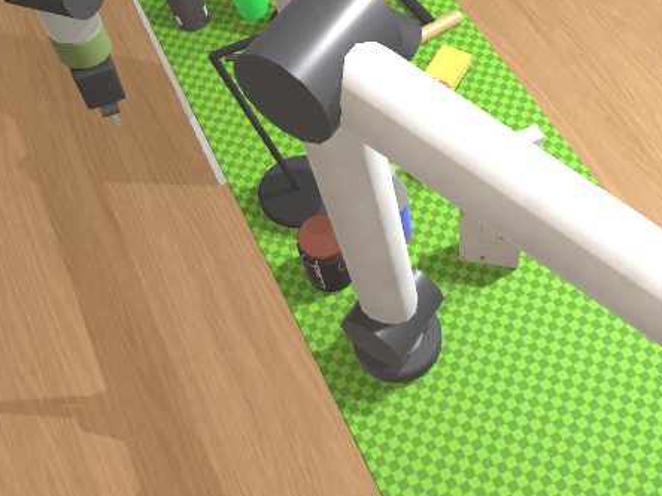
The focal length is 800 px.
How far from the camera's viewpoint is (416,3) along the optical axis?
1.52 m

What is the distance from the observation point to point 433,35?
4.885ft

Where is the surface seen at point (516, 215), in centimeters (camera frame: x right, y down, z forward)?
(14.6, -2.6, 62.3)

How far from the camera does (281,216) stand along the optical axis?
133.6 centimetres

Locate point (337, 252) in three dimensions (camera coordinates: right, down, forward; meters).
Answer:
(0.011, 0.007, 1.179)

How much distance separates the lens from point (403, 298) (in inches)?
40.31

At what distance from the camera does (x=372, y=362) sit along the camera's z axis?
1.17 meters

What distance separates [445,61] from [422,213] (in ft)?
0.99

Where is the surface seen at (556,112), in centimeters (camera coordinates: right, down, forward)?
(71.1, -42.8, 247.6)

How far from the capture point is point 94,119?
8.905 feet

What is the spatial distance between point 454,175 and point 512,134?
0.06 m

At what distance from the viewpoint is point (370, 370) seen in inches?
46.10

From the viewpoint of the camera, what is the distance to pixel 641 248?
0.60 meters

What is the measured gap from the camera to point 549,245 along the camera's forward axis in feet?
2.03
